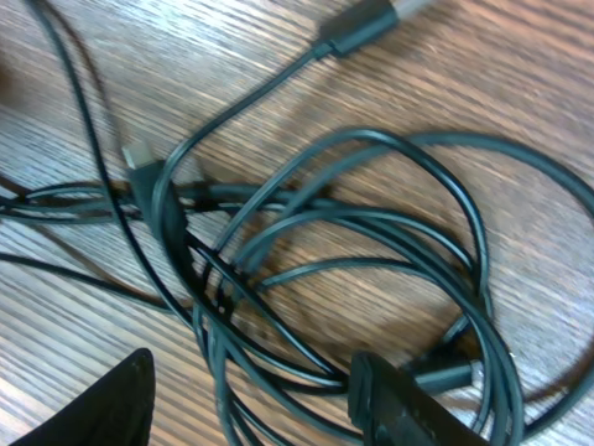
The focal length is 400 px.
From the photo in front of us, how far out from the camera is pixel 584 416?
13.7 cm

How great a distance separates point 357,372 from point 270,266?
2.03 inches

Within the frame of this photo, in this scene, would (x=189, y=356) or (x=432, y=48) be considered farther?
(x=189, y=356)

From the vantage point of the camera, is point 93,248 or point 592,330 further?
point 93,248

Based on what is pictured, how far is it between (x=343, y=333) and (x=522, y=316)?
56mm

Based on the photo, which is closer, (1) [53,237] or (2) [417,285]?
(2) [417,285]

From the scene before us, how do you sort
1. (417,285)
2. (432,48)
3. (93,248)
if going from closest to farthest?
(432,48) → (417,285) → (93,248)

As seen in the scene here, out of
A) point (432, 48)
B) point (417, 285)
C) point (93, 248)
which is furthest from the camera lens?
point (93, 248)

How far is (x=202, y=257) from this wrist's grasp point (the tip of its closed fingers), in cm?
5.4

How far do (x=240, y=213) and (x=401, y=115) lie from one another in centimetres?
5.7

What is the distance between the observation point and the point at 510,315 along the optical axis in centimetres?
13.1

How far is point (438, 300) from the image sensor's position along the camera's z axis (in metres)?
0.133

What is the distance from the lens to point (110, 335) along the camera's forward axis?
16.6cm

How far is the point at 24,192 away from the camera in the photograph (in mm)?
151

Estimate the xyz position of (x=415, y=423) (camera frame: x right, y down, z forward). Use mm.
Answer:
(19, 32, 65)

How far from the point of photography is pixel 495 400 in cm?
13.4

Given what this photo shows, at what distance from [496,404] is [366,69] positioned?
112mm

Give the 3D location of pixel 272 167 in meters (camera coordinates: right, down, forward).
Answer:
(-0.008, -0.018, 0.129)

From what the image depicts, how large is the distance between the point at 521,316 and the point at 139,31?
0.490ft

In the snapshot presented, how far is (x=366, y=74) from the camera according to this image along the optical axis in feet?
0.380

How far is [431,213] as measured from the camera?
0.410ft

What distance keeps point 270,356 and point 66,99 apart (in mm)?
118

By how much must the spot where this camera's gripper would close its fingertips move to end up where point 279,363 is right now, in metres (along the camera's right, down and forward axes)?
(0.003, 0.016, 0.052)

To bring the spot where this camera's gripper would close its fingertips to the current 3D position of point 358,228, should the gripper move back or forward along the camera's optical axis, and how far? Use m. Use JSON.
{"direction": "forward", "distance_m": 0.031}

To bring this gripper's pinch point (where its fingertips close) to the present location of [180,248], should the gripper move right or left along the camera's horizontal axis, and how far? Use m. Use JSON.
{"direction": "left", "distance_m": 0.029}

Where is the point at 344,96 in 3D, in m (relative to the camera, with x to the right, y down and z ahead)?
(0.014, -0.037, 0.119)

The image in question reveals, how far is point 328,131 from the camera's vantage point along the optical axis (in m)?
0.123
